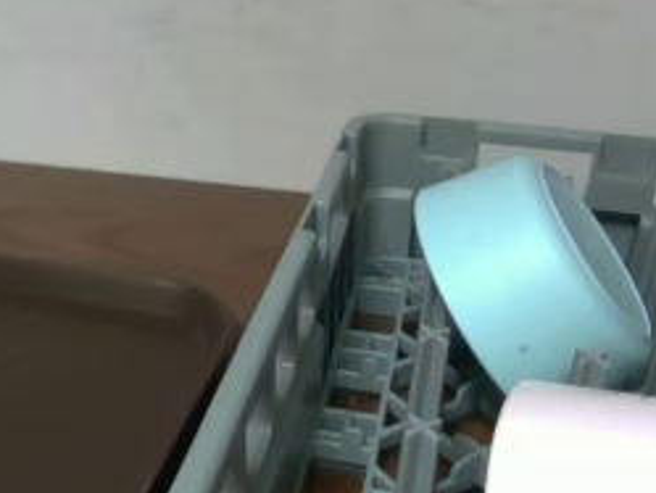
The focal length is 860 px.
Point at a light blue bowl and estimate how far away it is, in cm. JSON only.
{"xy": [525, 262], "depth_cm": 31.7}
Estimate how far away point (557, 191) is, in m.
0.348
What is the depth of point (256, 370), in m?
0.259
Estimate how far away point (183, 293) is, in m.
0.479
